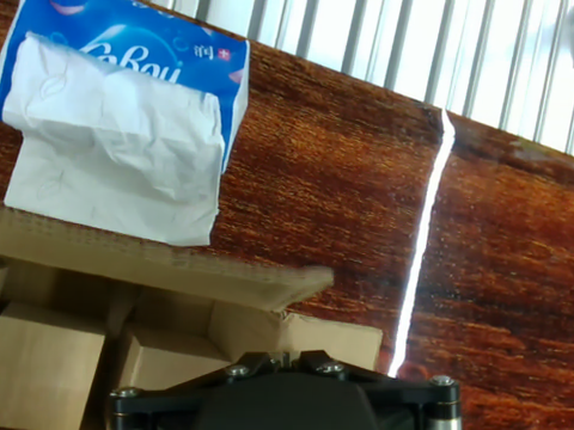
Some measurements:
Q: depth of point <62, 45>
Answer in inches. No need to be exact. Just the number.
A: 13
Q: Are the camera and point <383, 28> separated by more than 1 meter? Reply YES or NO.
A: NO.
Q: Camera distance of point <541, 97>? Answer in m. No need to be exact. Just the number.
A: 0.51
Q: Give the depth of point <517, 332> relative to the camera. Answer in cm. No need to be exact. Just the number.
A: 51
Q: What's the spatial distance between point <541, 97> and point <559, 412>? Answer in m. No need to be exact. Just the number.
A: 0.31
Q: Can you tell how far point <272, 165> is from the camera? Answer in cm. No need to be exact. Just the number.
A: 42
